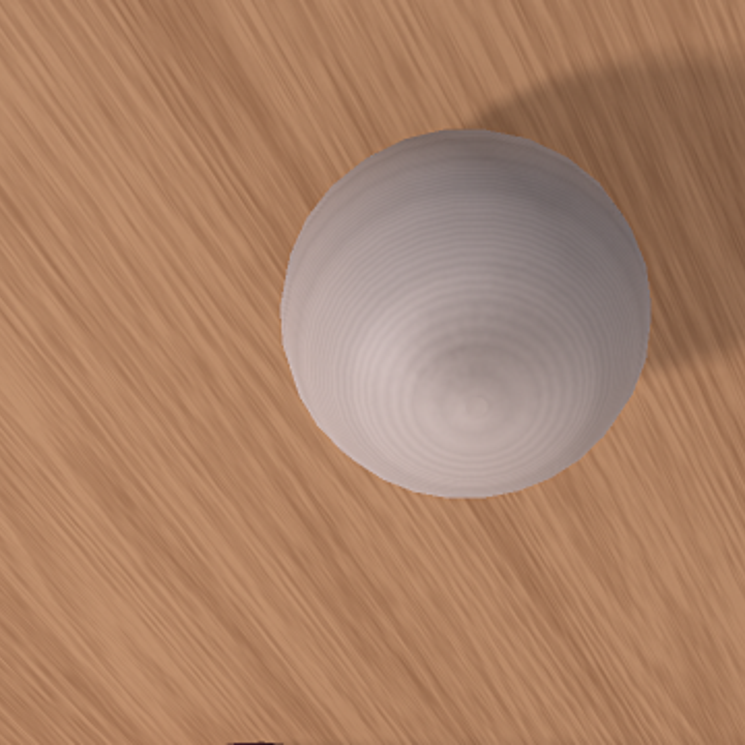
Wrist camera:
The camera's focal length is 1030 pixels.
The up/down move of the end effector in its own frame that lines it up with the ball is 1.3 centimetres up.
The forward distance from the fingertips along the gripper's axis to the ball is 4.7 centimetres.
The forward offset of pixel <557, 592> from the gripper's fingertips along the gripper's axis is 10.0 centimetres.
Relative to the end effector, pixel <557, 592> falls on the right.
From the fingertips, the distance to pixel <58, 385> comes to 12.0 centimetres.
